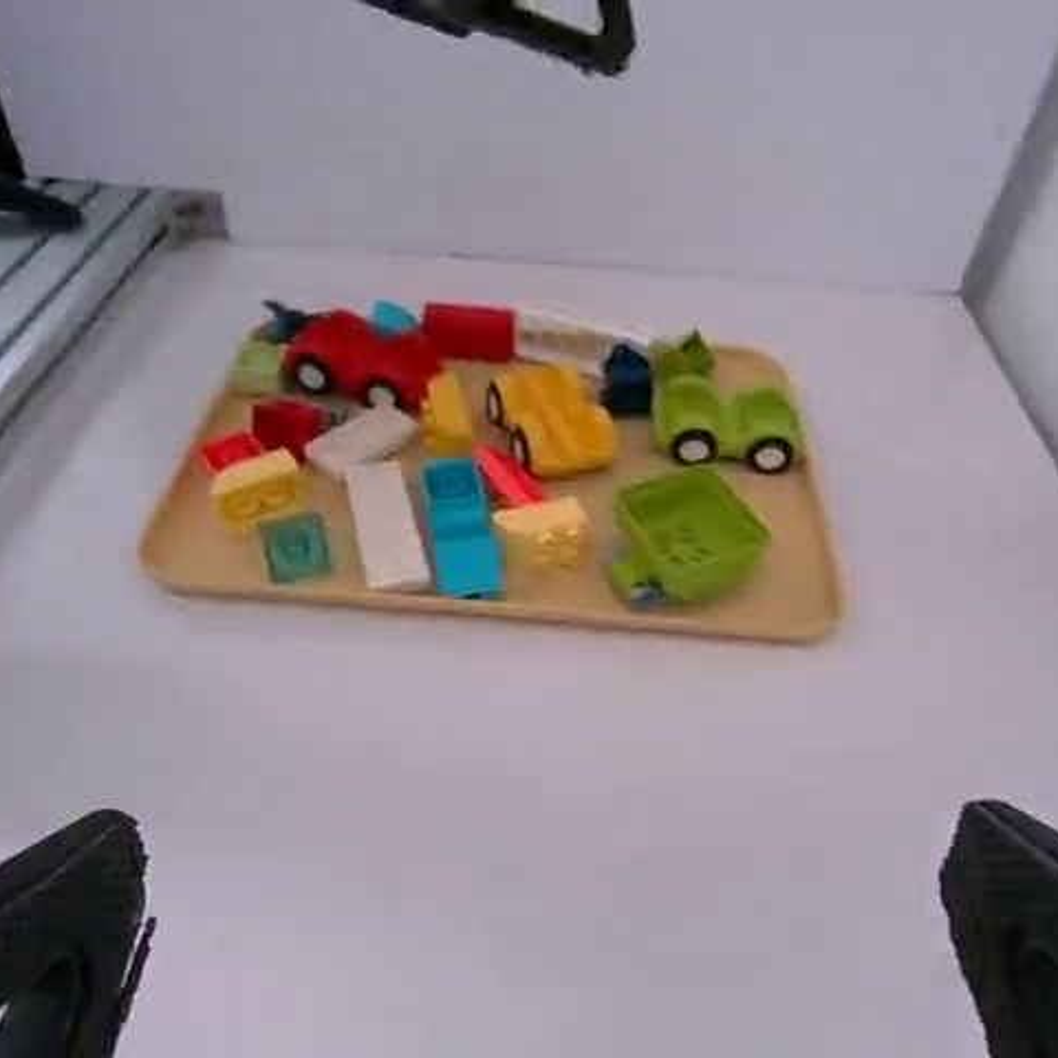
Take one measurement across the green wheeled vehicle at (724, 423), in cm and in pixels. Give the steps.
Physical span ≈ 9.3 cm
Opposite edges: (652, 415), (801, 432)
Span in pixels = √((801 − 652)² + (432 − 415)²) = 150 px
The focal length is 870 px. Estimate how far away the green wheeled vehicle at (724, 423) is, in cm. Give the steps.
Depth = focal length × physical span / span in pixels = 870 × 9.3 / 150 = 53.9 cm
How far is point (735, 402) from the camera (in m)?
0.563
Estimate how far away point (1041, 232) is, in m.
0.664
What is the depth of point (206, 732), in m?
0.396
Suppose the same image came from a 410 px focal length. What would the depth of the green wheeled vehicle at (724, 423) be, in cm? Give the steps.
Depth = focal length × physical span / span in pixels = 410 × 9.3 / 150 = 25.4 cm
